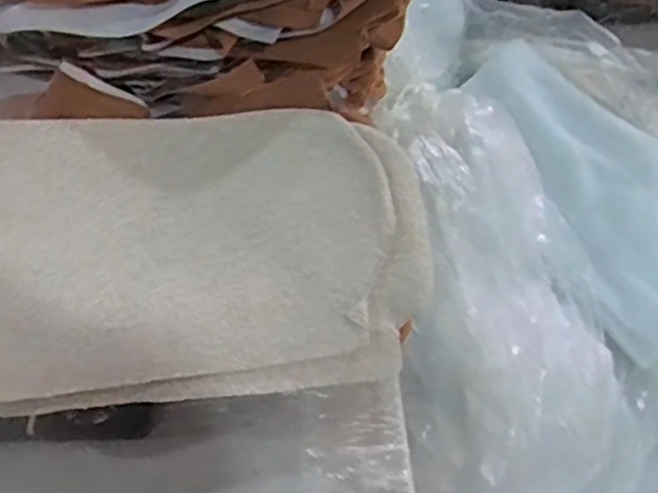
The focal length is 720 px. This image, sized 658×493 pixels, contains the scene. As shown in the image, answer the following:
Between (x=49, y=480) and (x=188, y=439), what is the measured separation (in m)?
0.123

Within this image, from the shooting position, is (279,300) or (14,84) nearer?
(279,300)

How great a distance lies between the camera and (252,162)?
2.260ft

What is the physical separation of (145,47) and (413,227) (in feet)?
1.014

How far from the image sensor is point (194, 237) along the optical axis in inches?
25.57

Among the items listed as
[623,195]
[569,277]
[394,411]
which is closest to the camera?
[394,411]

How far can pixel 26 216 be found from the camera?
629 mm

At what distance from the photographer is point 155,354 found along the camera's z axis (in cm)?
58.9

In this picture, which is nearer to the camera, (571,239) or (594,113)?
(571,239)

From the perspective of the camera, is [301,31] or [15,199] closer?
[15,199]

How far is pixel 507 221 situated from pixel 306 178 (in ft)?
0.976

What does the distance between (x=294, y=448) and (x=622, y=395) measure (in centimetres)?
54.7

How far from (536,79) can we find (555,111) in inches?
3.51

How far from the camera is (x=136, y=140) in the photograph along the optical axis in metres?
0.691

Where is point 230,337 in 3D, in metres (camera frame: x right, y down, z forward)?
(-0.082, 0.076, 0.603)

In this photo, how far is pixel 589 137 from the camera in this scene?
1.145 meters

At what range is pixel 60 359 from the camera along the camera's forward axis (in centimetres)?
58.3

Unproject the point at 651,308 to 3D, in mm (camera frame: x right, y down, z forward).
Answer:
(437, 84, 995)

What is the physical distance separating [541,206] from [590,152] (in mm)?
231

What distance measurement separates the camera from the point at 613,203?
1.097 meters

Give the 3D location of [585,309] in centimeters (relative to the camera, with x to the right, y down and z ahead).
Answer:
(34.2, 8.4, 97.4)

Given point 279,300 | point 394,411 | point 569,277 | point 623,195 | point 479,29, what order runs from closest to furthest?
point 279,300, point 394,411, point 569,277, point 623,195, point 479,29

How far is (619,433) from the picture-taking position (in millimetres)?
957
